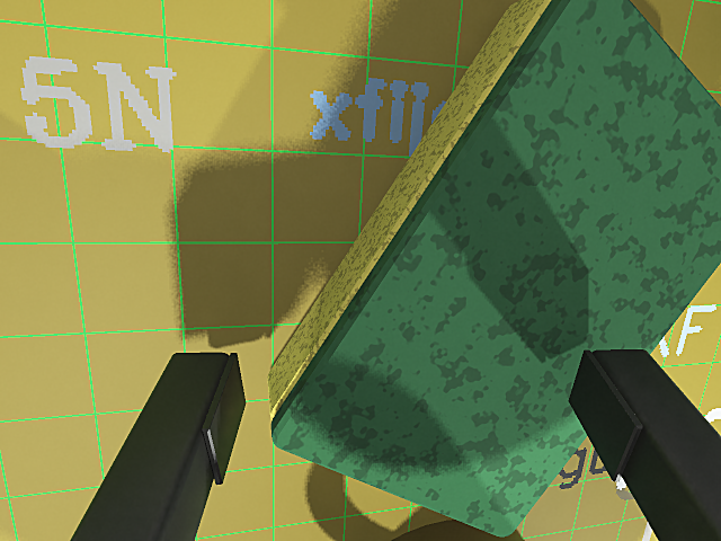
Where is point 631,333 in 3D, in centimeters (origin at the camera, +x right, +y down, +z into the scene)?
(6.1, 1.4, 10.1)

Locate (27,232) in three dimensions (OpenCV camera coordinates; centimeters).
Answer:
(-6.7, -0.8, 9.1)

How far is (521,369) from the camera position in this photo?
0.097 meters

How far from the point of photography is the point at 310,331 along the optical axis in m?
0.099

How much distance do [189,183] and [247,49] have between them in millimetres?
30

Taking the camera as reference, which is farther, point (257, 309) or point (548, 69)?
point (257, 309)

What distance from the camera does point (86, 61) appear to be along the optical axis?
0.085 metres

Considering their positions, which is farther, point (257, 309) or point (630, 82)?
point (257, 309)

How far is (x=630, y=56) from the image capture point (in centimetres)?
8.2

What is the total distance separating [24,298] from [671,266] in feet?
0.458

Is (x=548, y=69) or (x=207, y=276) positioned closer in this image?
(x=548, y=69)

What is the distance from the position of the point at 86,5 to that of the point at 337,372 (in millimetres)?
83

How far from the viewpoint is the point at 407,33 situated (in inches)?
3.81

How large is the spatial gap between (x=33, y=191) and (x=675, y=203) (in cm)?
13.1

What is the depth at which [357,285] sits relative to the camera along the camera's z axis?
91 millimetres

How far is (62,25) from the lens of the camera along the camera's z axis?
8.2cm

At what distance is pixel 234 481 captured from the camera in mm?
118

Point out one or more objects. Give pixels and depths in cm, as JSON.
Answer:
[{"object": "sponge", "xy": [510, 265], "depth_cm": 8.9}]
